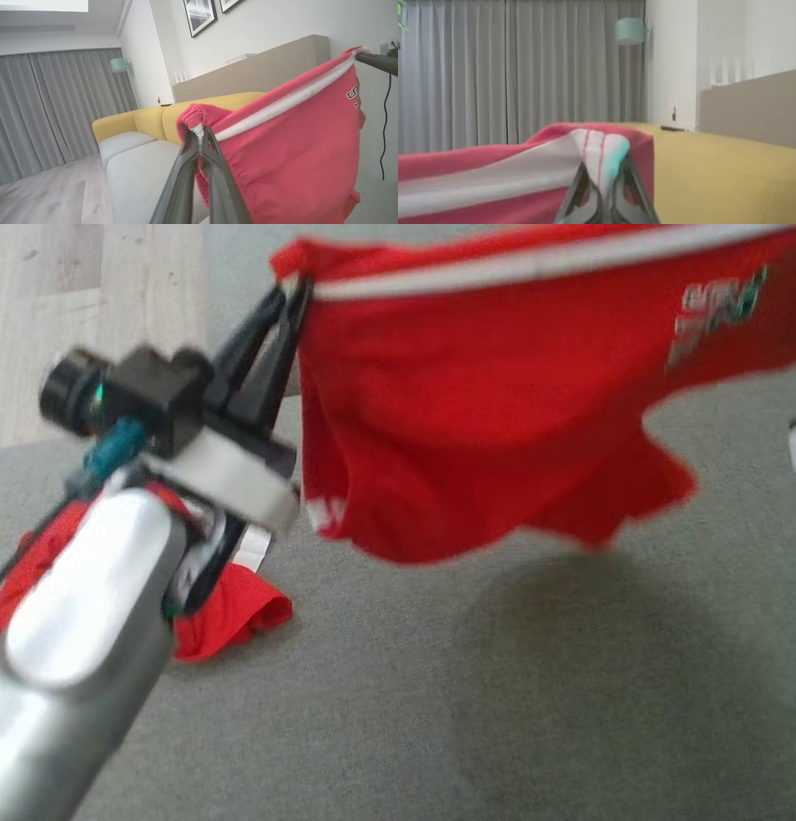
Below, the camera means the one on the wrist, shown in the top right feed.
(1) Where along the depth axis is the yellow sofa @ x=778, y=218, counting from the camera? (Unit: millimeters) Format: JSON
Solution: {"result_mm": 516}
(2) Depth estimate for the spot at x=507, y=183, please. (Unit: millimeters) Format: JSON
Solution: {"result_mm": 107}
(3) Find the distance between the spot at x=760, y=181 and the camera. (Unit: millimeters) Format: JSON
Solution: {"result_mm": 566}
